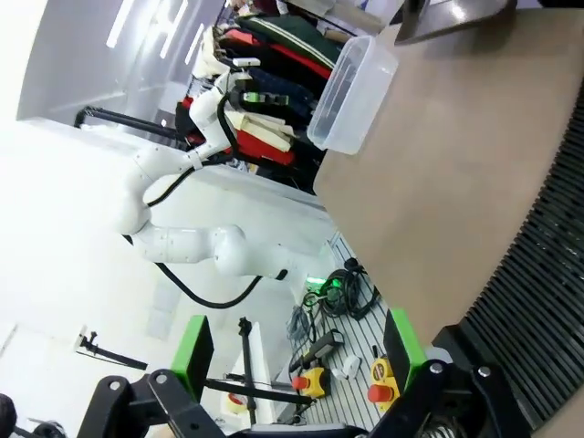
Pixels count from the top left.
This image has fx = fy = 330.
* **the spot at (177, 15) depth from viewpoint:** 4.30 metres
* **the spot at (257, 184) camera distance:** 2.21 metres
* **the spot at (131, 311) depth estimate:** 2.25 metres
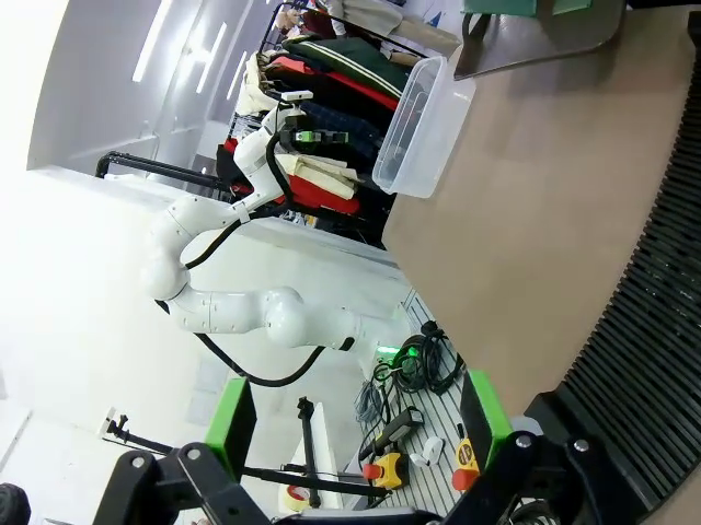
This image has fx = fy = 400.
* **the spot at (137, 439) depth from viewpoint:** 0.64 metres
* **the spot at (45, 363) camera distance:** 2.07 metres
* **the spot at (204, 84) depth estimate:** 5.13 metres
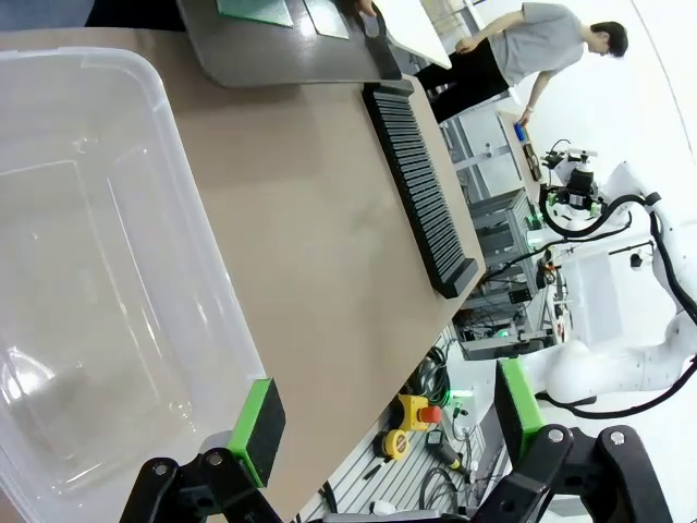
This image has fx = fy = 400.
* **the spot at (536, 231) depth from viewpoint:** 2.38 metres
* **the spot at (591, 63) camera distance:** 2.67 metres
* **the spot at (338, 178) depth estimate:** 0.62 metres
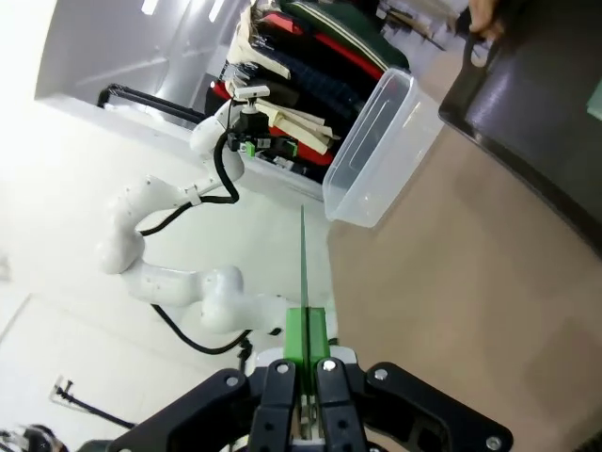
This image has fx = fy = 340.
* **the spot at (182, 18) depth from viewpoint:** 3.29 metres
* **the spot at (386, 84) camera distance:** 0.70 metres
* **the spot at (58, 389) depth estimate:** 0.60 metres
